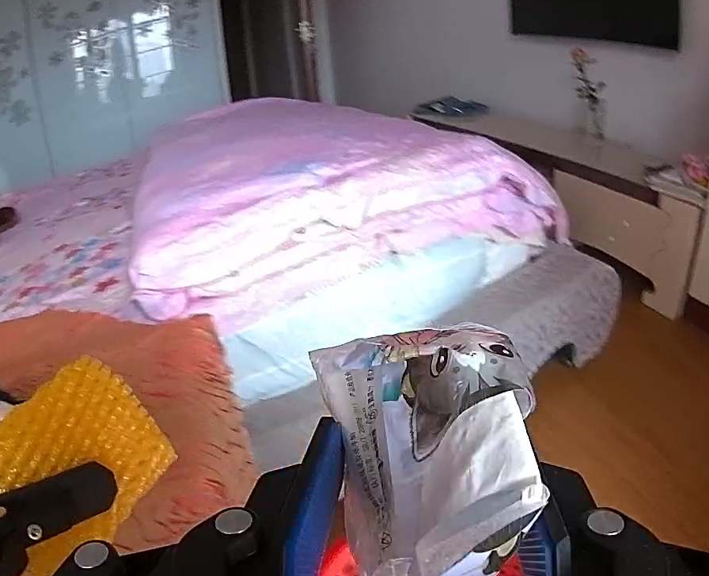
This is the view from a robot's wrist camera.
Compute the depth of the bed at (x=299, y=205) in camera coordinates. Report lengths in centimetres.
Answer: Its depth is about 83.5 centimetres.
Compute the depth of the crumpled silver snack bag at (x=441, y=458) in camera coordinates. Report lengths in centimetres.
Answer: Its depth is about 8.9 centimetres.
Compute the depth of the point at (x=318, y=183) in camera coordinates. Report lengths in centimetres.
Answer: Its depth is about 87.5 centimetres.
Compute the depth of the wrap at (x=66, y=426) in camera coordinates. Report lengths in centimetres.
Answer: Its depth is about 14.4 centimetres.
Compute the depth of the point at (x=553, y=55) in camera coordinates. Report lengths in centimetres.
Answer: Its depth is about 187.4 centimetres.
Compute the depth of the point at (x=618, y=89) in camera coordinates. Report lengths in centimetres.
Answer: Its depth is about 162.9 centimetres.
